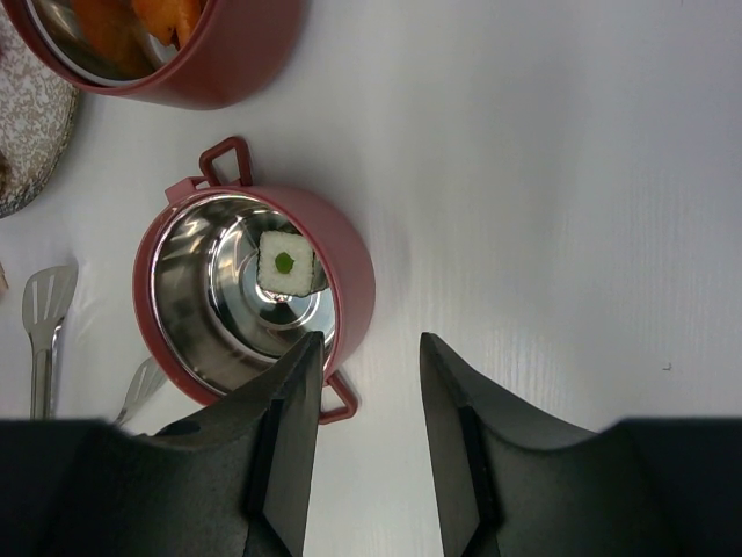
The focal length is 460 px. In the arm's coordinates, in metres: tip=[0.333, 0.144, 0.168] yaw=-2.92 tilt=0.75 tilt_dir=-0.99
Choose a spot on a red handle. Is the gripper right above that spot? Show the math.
Red handle: pixel (331, 417)
Going straight down, the gripper lands at: (447, 271)
Offset right in the picture ≈ -0.085 m
Offset up in the picture ≈ -0.114 m
Picture right, in the arm's axes = (cos(yaw), sin(yaw)) = (cos(-2.92), sin(-2.92)) = (-0.976, -0.220)
Picture up, in the arm's axes = (-sin(yaw), cos(yaw)) = (0.220, -0.976)
Move = offset right * picture right + offset up * picture up = -0.085 * (-0.976, -0.220) + (-0.114) * (0.220, -0.976) = (0.058, 0.130) m
Goal = tip + move = (0.333, 0.144) + (0.058, 0.130) = (0.391, 0.274) m
Distance to move = sqrt(0.058^2 + 0.130^2) = 0.142 m
Lined up (within 0.02 m)? 0.142 >= 0.02, so no
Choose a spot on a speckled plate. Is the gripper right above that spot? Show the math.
Speckled plate: pixel (37, 99)
Going straight down, the gripper lands at: (447, 271)
Offset right in the picture ≈ -0.327 m
Offset up in the picture ≈ 0.127 m
Picture right, in the arm's axes = (cos(yaw), sin(yaw)) = (cos(-2.92), sin(-2.92)) = (-0.976, -0.220)
Picture up, in the arm's axes = (-sin(yaw), cos(yaw)) = (0.220, -0.976)
Move = offset right * picture right + offset up * picture up = -0.327 * (-0.976, -0.220) + 0.127 * (0.220, -0.976) = (0.347, -0.052) m
Goal = tip + move = (0.333, 0.144) + (0.347, -0.052) = (0.680, 0.092) m
Distance to move = sqrt(0.347^2 + (-0.052)^2) = 0.351 m
Lined up (within 0.02 m)? 0.351 >= 0.02, so no
